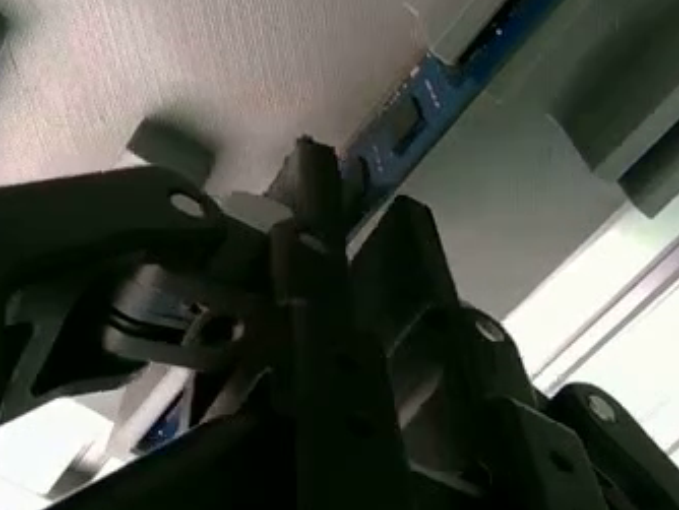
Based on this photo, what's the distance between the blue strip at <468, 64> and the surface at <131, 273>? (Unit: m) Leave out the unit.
0.064
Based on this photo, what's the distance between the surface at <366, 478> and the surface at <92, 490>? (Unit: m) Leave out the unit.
0.026
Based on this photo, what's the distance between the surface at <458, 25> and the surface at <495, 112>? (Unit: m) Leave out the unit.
0.036
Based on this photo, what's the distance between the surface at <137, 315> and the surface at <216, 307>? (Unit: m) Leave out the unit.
0.011
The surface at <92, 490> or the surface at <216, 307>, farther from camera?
surface at <216, 307>
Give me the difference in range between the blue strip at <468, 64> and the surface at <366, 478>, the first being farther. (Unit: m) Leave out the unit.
0.051
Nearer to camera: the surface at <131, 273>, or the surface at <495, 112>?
surface at <131, 273>
